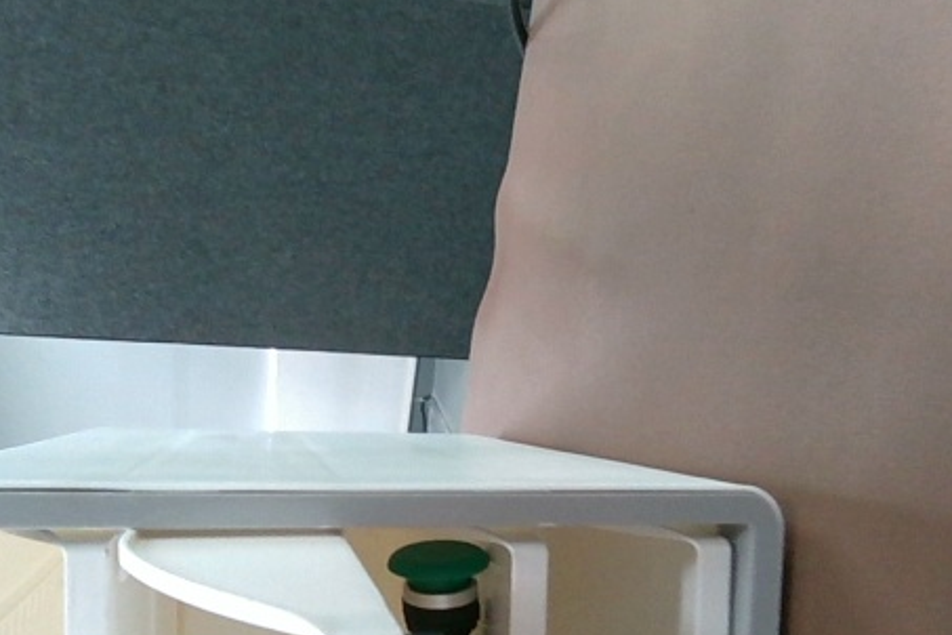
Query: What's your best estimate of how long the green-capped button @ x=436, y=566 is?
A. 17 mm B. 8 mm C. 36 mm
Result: C
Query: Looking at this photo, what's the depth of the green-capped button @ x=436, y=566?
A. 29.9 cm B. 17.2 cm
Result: A
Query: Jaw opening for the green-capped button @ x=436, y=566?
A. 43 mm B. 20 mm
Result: B
